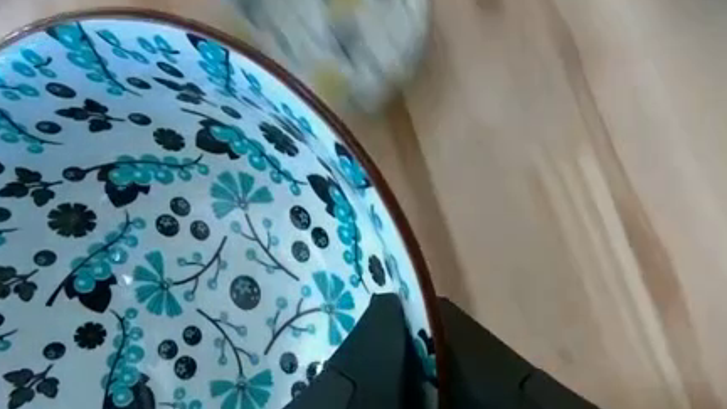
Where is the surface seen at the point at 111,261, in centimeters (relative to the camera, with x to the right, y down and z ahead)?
(-7.6, 1.7, 16.5)

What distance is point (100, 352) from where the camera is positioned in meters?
0.164

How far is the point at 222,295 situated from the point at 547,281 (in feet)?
0.662

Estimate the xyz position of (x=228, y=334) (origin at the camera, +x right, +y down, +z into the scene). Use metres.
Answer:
(-0.040, 0.038, 0.159)

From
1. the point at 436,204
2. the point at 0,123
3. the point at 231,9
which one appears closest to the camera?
the point at 0,123

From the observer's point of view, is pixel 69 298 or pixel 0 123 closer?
pixel 0 123

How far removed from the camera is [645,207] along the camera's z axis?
11.39 inches

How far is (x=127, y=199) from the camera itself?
0.161 metres

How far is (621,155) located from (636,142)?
11 millimetres

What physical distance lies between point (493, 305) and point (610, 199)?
8.6 centimetres

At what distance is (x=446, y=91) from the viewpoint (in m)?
0.333

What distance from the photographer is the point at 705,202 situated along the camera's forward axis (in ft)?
0.920

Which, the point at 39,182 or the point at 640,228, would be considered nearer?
the point at 39,182

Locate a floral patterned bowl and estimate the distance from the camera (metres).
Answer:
[150, 244], 0.164 metres

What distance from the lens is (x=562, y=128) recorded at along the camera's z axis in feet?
1.013

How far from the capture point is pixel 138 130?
145 millimetres

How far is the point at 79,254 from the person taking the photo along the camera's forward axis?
6.43 inches

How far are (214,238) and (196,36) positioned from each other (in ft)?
0.242
